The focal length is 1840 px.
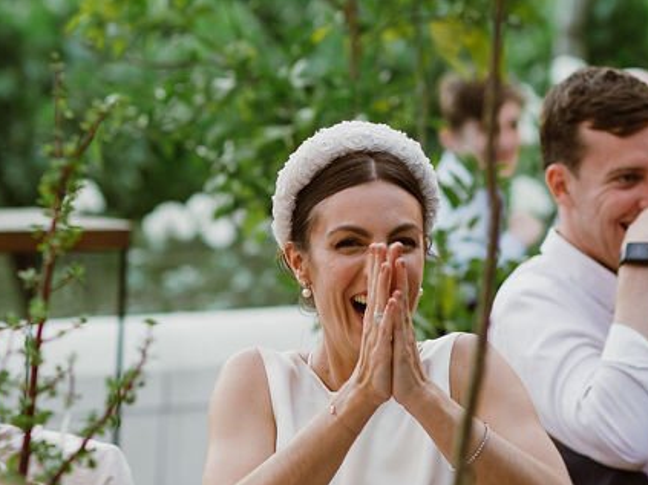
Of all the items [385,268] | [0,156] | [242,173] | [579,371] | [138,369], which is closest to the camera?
[138,369]

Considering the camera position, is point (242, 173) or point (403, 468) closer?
point (403, 468)

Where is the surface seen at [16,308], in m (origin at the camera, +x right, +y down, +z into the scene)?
(-1.09, 0.23, 6.58)

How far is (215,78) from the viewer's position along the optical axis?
13.9ft

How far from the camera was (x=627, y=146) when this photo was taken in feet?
11.0

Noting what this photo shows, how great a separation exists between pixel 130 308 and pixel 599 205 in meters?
4.47

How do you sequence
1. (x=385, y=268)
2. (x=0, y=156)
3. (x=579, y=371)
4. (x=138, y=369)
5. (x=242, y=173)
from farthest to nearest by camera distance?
(x=0, y=156), (x=242, y=173), (x=579, y=371), (x=385, y=268), (x=138, y=369)

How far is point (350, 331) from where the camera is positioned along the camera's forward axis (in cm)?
277

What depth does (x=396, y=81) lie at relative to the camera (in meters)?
4.14

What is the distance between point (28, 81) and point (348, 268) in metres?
4.89

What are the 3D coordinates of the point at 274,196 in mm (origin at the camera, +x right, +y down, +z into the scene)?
(-77, -72, 2903)

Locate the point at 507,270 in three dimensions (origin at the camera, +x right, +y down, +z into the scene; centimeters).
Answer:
(40, 6, 404)

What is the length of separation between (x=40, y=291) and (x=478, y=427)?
0.88m

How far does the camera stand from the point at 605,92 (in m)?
3.37

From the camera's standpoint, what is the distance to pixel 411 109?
165 inches

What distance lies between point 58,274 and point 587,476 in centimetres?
213

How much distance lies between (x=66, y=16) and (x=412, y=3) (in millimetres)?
3679

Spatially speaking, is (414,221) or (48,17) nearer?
(414,221)

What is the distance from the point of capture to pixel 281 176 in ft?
9.36

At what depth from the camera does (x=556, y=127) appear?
342 centimetres

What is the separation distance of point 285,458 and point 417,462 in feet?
0.92

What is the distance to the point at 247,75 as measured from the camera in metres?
4.15

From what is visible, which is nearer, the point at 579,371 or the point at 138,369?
the point at 138,369
